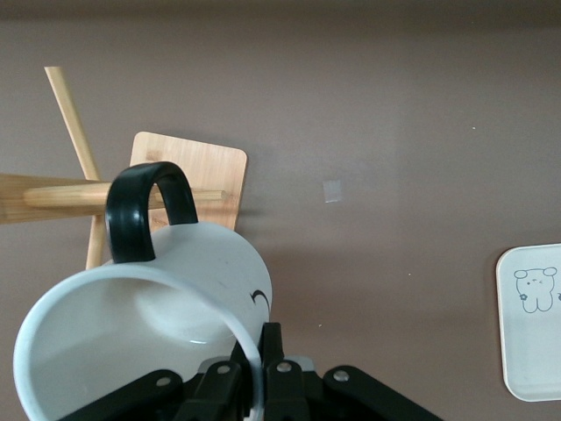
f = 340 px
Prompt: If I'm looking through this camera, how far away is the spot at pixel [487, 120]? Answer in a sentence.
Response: Looking through the camera, the spot at pixel [487, 120] is about 0.478 m away.

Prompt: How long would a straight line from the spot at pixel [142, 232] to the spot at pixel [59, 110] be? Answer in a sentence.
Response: The Euclidean distance from the spot at pixel [142, 232] to the spot at pixel [59, 110] measures 0.487 m.

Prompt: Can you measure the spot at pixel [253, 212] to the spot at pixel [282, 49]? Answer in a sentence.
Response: The estimated distance from the spot at pixel [282, 49] to the spot at pixel [253, 212] is 0.235 m.

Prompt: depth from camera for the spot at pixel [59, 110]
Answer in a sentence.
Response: The distance between the lens and the spot at pixel [59, 110] is 0.487 m.

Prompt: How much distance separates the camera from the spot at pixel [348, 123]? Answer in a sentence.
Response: The distance between the lens and the spot at pixel [348, 123] is 0.481 m.

